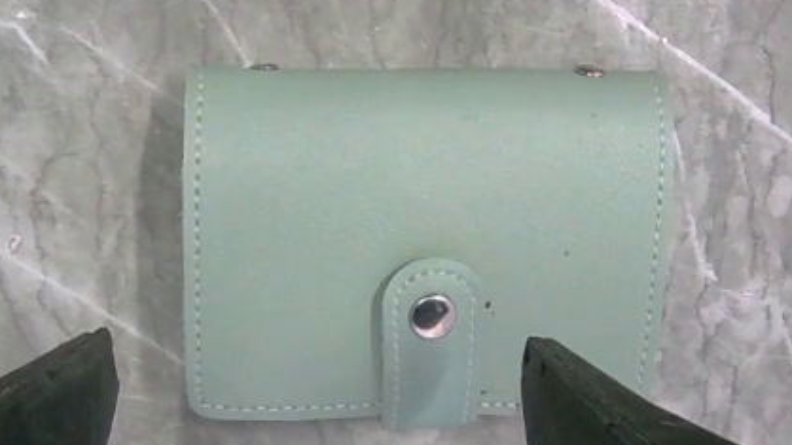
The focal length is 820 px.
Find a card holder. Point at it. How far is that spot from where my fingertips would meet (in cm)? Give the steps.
Where the fingertips would meet: at (312, 359), depth ~ 14.9 cm
Card holder: at (427, 207), depth ~ 17.2 cm
Ahead = object depth - fingertip depth = 17.2 - 14.9 = 2.3 cm
Right of the fingertips ~ 2.3 cm
Down from the fingertips ~ -2.9 cm
Distance = sqrt(ahead**2 + right**2 + down**2) = sqrt(2.3**2 + 2.3**2 + (-2.9)**2) = 4.4 cm
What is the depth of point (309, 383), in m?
0.178
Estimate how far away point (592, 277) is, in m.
0.178
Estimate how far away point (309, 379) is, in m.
0.178
